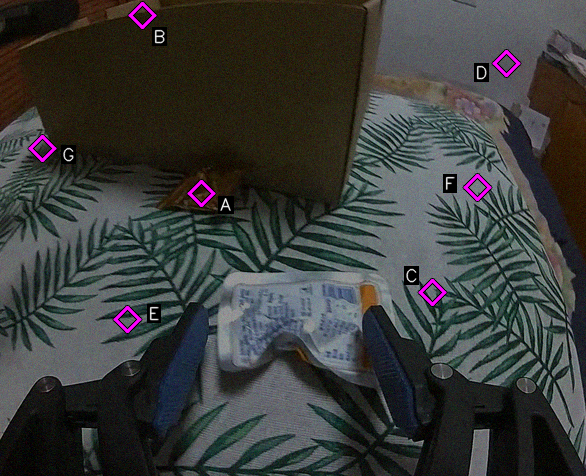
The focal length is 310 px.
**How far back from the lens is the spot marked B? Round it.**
5 in

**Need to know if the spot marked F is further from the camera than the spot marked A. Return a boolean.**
True

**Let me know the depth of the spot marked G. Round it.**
10 in

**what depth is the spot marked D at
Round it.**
53 in

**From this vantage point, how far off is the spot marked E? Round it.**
5 in

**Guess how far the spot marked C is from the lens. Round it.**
6 in

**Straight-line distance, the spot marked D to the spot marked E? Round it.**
87 in

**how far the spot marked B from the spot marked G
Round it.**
9 in

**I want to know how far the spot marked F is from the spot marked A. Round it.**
8 in

